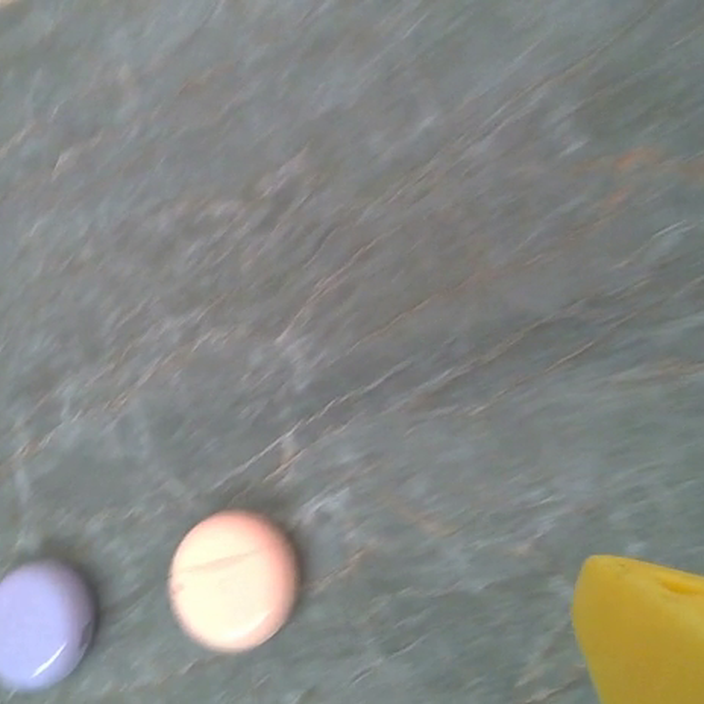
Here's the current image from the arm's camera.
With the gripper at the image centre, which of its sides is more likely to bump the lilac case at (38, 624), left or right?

Left

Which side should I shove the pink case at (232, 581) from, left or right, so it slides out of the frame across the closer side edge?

Right

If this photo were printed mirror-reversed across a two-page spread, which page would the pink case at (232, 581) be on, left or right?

Right

